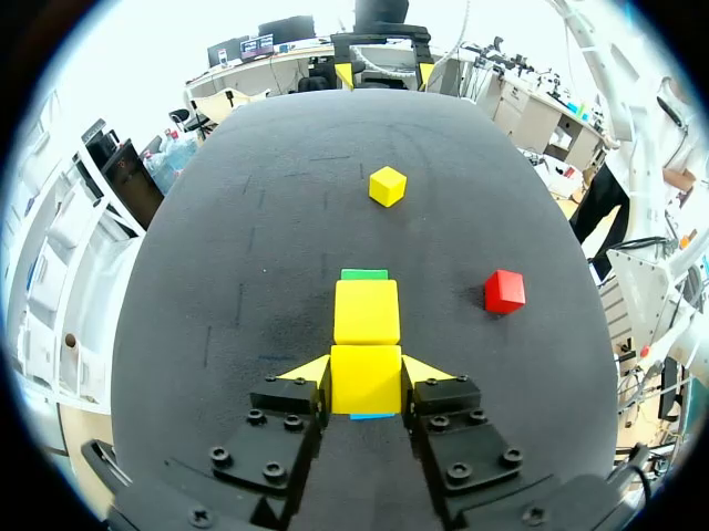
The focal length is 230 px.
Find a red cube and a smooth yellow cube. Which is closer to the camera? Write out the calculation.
Red cube: at (505, 284), depth ≈ 18.4 cm
Smooth yellow cube: at (366, 303), depth ≈ 10.8 cm
Comparison: 10.8 < 18.4
Closer to the camera: smooth yellow cube
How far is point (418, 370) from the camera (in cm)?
9.2
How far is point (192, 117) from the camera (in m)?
1.22
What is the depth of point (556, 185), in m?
1.43
